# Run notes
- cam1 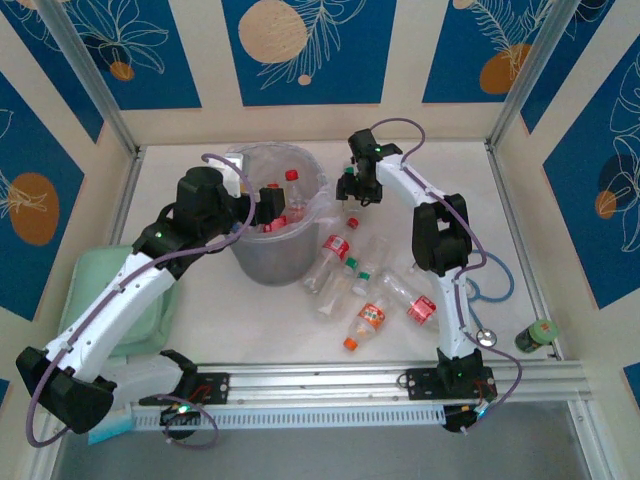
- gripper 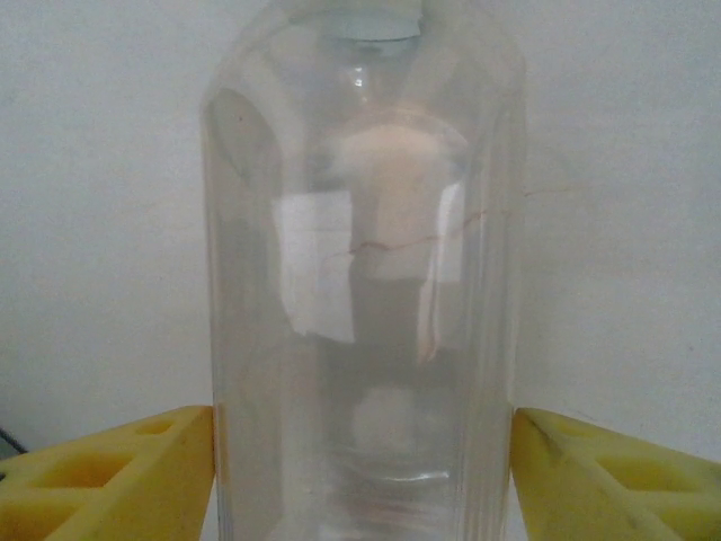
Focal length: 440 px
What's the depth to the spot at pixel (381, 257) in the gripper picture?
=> Approx. 128 mm.
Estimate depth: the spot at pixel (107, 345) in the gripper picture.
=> Approx. 158 mm.
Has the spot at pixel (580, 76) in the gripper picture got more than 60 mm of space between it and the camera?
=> Yes.
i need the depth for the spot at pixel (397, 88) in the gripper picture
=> Approx. 120 mm.
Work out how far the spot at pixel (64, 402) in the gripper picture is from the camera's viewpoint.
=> Approx. 167 mm.
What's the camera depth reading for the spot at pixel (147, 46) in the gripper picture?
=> Approx. 136 mm.
